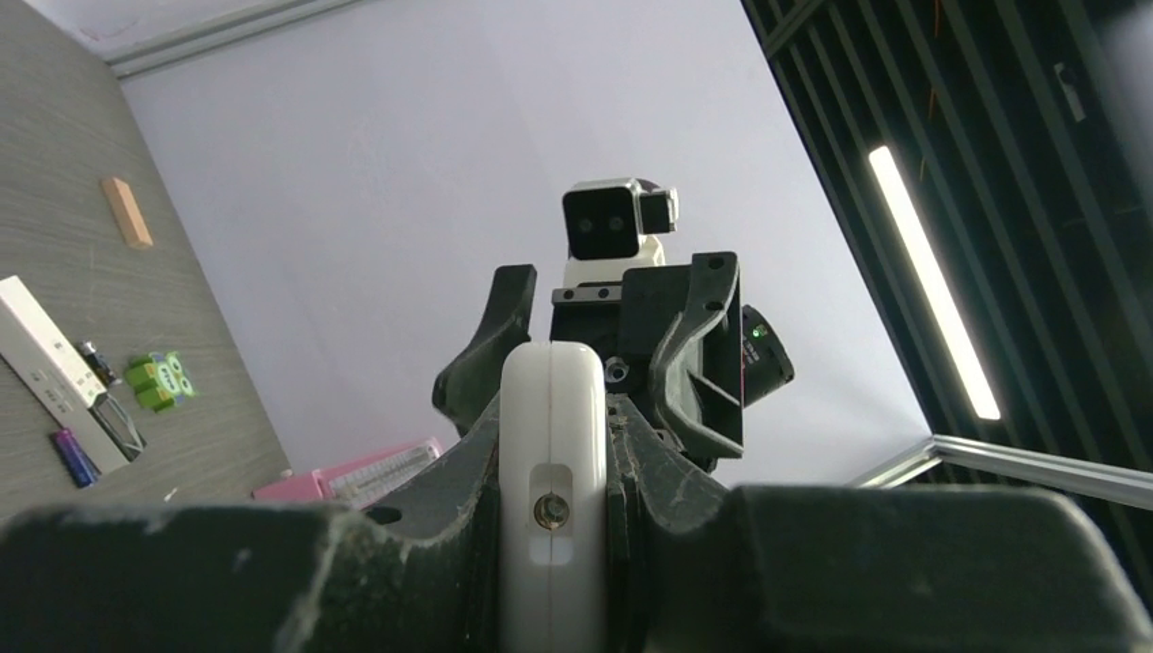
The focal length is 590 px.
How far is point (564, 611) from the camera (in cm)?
7.9
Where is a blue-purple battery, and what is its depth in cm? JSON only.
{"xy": [76, 459], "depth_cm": 41.2}
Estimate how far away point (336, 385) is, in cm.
83.3
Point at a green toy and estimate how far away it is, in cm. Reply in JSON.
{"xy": [161, 378], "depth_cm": 53.7}
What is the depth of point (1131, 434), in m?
1.866
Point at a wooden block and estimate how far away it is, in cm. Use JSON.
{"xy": [128, 212], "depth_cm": 62.2}
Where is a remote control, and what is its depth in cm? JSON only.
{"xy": [551, 449], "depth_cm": 8.7}
